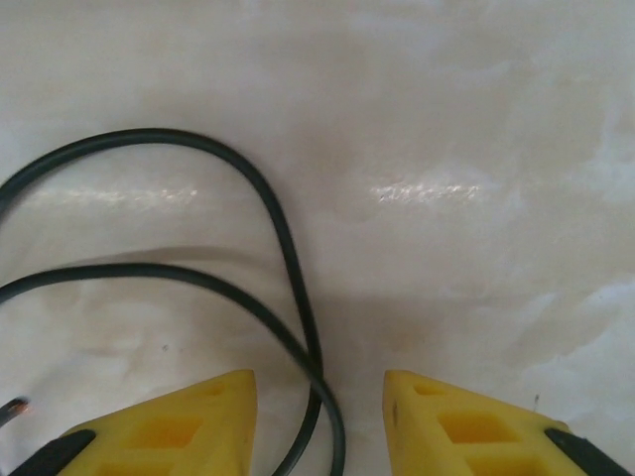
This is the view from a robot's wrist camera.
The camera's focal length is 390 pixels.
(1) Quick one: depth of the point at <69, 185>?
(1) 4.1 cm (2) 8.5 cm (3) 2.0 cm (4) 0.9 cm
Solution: 2
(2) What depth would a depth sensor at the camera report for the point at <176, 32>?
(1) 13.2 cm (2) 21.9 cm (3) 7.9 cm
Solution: 3
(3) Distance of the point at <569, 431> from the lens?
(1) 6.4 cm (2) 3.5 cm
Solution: 1
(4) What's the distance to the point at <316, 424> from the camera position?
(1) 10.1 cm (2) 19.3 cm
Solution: 1
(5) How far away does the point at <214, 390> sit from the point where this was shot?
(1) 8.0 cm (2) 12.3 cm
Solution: 1
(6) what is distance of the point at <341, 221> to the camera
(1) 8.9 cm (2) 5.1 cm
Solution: 1
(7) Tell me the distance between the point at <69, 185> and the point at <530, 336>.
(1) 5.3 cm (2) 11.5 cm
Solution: 2
